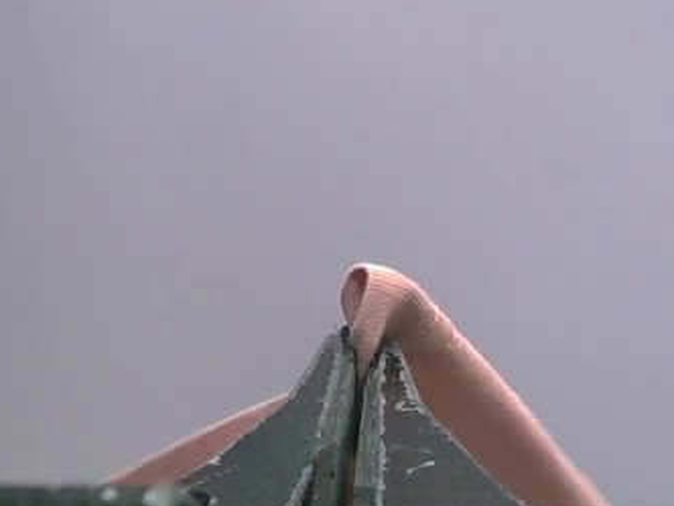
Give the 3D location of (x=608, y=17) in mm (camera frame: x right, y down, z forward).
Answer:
(237, -206, 679)

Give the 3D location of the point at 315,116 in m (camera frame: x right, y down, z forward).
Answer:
(-0.017, -0.116, 0.683)

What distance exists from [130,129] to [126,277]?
5.24 inches

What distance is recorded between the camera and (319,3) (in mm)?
649

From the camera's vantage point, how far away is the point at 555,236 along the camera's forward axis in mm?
753

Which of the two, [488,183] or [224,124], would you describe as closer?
[224,124]

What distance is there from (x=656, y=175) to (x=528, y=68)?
17.3cm

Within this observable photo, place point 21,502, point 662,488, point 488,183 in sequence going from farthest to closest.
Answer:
point 662,488 → point 488,183 → point 21,502

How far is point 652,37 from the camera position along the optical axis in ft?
2.263

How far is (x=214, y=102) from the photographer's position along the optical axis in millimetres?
668

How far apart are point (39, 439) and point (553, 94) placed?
0.573 metres

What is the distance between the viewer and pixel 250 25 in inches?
25.55

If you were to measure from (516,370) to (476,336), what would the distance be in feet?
0.210

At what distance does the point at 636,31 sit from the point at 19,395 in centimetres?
64.7

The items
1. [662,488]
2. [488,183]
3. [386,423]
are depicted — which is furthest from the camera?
[662,488]

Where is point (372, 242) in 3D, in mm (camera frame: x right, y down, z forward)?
(34, -9, 733)

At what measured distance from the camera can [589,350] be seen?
80.7 centimetres

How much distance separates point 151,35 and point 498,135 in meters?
0.306

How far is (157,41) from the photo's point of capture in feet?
2.119

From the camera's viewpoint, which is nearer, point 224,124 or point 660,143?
point 224,124

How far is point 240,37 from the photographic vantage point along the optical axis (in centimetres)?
65.2

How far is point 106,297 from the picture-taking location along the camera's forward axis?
721 millimetres

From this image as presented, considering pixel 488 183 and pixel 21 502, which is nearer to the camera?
pixel 21 502
